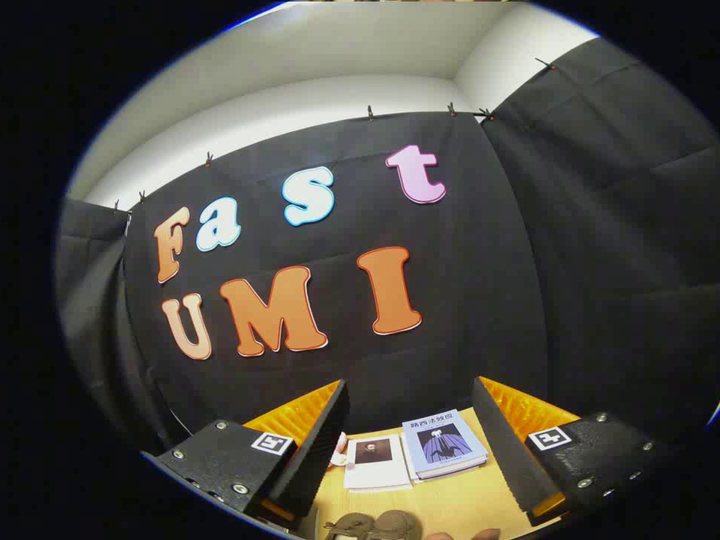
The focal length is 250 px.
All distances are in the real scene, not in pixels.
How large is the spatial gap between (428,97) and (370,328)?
4.391ft

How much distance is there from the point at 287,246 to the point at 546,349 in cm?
102.2

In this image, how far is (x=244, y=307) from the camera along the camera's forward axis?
798 mm

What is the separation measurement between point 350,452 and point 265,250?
2.559ft

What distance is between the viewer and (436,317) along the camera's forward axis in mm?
770

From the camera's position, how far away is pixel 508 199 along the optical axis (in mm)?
804

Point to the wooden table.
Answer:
[463,503]

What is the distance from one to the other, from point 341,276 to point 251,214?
454 mm

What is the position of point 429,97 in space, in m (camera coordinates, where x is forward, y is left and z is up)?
(0.980, -0.302, 1.092)

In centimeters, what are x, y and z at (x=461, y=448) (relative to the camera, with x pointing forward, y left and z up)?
(35.1, -18.7, -43.5)

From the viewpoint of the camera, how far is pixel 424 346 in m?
0.755

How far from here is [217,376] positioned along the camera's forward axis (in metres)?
0.773

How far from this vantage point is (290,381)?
0.756 metres

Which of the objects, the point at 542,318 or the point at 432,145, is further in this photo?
the point at 432,145

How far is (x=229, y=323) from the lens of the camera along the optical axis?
79.7cm

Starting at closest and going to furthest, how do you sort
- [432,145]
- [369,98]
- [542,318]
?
[542,318] → [432,145] → [369,98]

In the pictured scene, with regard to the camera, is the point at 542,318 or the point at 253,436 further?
the point at 542,318

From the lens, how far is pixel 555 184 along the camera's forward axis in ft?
2.033
